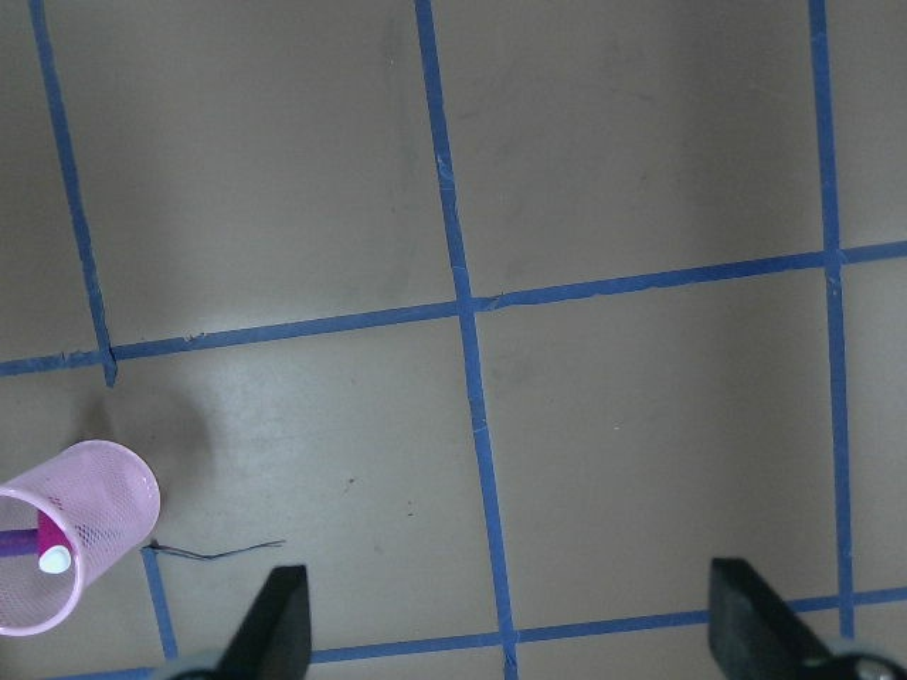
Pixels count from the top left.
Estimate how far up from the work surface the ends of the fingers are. 28 centimetres
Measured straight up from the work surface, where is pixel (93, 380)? 0 centimetres
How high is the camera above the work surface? 43 centimetres
